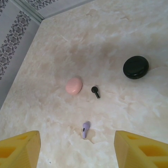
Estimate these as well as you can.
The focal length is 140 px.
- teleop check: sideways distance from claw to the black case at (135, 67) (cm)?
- I'd say 11.6 centimetres to the right.
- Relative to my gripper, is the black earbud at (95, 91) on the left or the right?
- The black earbud at (95, 91)? right.
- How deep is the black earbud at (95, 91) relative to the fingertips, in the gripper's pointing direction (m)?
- 0.213 metres or so.
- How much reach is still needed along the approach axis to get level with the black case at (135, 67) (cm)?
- 18.7 centimetres.
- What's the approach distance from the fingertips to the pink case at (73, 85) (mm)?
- Close to 255 millimetres.
